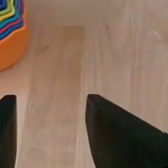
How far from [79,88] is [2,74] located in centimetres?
7.8

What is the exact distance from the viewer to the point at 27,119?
271 mm

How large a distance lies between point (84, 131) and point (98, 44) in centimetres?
9.1

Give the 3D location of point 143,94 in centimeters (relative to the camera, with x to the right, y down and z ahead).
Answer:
(5.1, 0.9, 28.3)

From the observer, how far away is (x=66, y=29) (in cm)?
31.6

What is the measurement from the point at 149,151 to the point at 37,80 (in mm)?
227

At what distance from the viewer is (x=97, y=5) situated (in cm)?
33.1

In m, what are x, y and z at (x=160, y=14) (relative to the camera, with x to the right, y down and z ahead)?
(0.077, -0.072, 0.324)

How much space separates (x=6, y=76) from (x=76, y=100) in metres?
0.073

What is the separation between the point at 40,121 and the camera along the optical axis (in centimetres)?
27.0

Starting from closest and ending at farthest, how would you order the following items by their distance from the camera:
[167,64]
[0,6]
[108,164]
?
[108,164] → [0,6] → [167,64]

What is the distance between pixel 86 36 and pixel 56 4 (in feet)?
0.183

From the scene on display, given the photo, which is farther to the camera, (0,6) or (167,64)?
(167,64)

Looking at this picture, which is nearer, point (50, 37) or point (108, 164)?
point (108, 164)

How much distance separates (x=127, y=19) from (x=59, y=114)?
0.412ft

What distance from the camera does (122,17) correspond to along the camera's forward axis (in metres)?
0.324

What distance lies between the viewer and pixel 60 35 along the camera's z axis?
313 mm

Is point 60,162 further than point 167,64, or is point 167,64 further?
point 167,64

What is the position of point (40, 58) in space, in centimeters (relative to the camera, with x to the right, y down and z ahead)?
(-4.5, -2.6, 30.0)

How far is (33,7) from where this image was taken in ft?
1.084

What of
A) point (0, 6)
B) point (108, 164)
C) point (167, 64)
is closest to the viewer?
point (108, 164)

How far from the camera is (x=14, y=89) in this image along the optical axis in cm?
28.4

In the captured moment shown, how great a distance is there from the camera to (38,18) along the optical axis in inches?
12.74
